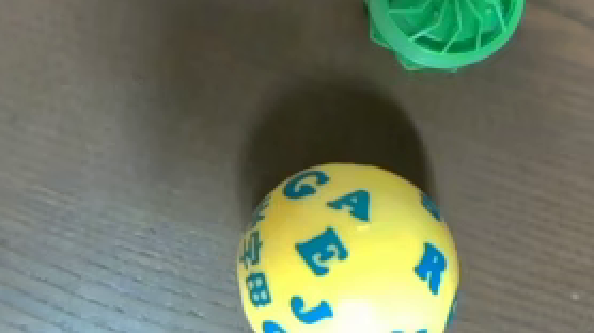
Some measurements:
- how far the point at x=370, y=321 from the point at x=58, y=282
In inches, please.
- About 4.5 inches apart.
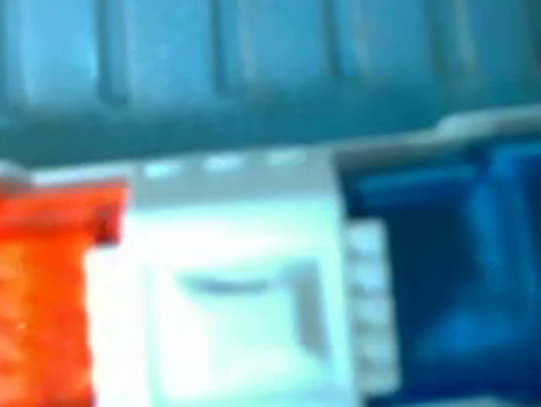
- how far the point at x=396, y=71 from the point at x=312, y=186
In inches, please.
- About 0.4 inches apart.
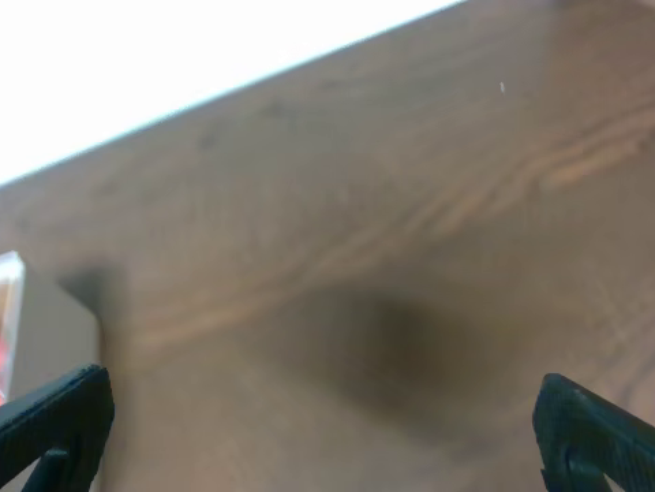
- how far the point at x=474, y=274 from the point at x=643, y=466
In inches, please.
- About 12.0 inches apart.
